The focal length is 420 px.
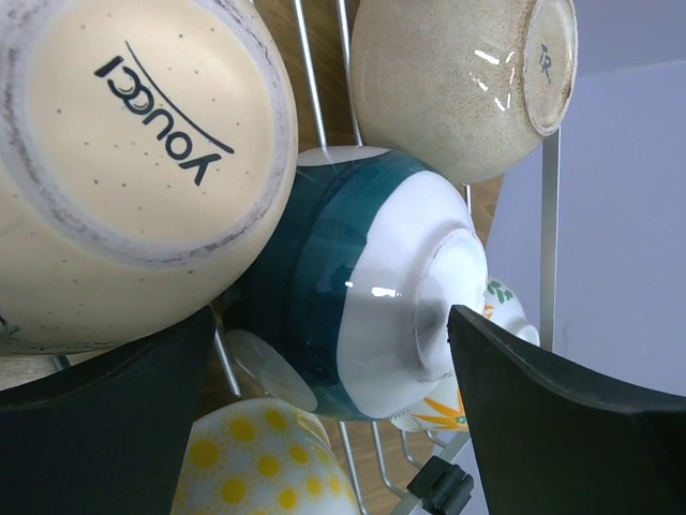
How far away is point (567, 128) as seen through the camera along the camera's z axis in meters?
0.422

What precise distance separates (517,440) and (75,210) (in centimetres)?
9.2

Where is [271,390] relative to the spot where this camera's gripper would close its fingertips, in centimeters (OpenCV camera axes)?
(-2.1, 2.9, 0.7)

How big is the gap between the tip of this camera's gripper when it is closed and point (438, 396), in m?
0.109

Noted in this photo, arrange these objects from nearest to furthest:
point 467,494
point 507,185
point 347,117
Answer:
point 347,117, point 467,494, point 507,185

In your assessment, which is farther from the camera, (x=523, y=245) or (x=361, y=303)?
(x=523, y=245)

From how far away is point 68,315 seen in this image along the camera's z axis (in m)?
0.074

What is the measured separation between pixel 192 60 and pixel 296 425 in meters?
0.146

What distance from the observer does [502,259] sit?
0.436m

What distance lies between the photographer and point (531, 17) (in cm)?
15.8

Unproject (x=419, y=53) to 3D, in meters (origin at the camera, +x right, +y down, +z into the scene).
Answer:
(0.029, -0.082, 0.166)

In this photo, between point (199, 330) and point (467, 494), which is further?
point (467, 494)

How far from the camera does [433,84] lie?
0.552ft

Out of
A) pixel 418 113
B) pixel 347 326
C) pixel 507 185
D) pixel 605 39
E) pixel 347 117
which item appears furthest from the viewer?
pixel 507 185

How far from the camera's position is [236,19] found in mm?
78

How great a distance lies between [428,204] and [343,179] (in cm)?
3.1

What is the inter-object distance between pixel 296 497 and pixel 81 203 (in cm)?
12.5

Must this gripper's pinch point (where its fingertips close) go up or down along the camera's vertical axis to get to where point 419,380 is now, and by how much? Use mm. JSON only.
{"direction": "down", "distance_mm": 23}

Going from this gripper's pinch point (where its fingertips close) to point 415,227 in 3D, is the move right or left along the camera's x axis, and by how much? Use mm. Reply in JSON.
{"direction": "right", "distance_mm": 29}

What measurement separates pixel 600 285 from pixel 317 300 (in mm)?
343

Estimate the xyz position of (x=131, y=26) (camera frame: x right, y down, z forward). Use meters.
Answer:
(-0.033, -0.036, 0.063)

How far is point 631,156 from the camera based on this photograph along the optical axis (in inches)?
14.98

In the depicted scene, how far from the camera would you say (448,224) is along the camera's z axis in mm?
151

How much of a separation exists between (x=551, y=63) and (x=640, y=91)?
0.915ft

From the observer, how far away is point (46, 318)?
2.87 inches

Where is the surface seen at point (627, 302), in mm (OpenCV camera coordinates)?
(244, 37, 360)

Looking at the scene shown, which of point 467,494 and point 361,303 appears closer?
point 361,303
